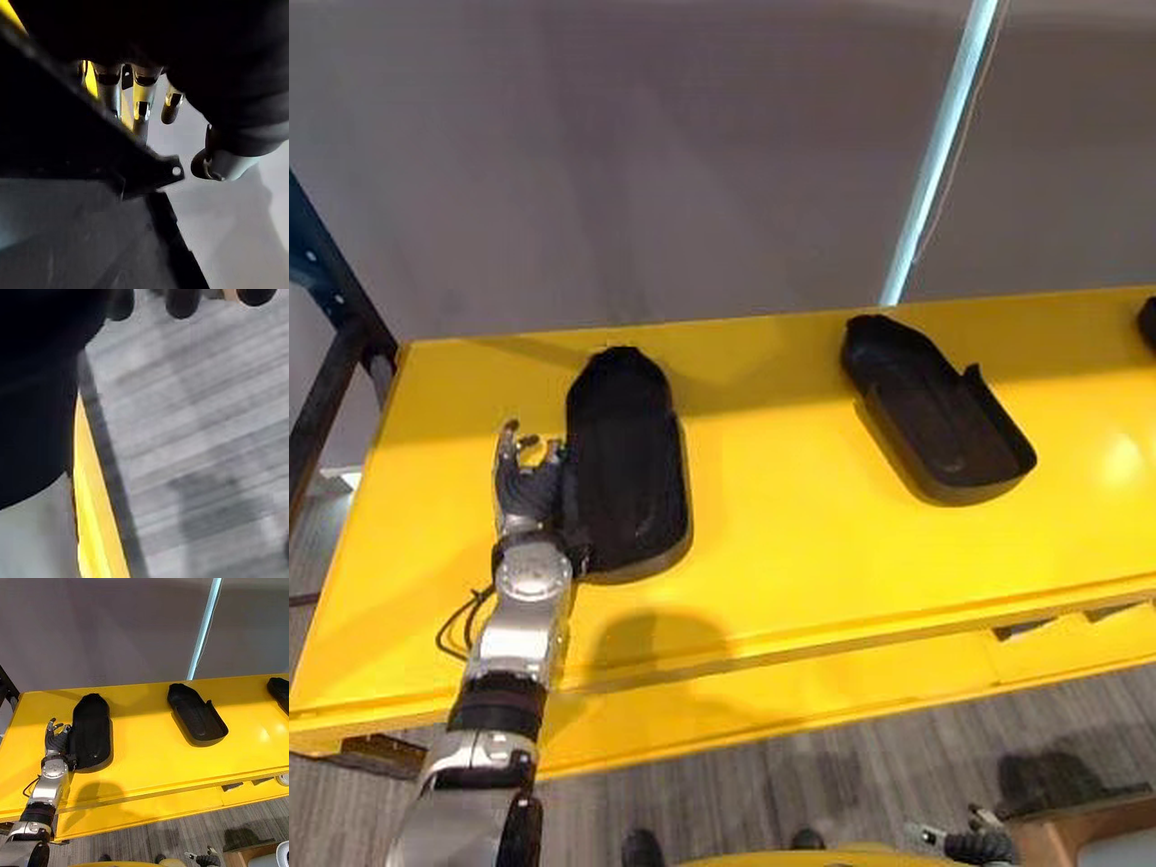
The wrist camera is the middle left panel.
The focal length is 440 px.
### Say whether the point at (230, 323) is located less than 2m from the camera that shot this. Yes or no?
yes

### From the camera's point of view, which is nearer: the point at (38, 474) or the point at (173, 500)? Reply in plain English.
Out of the point at (38, 474) and the point at (173, 500), closest to the camera is the point at (38, 474).

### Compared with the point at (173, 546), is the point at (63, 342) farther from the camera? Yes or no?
no

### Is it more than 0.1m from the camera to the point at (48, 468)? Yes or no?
no

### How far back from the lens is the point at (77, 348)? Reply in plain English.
Measured from the camera, the point at (77, 348) is 0.062m away.

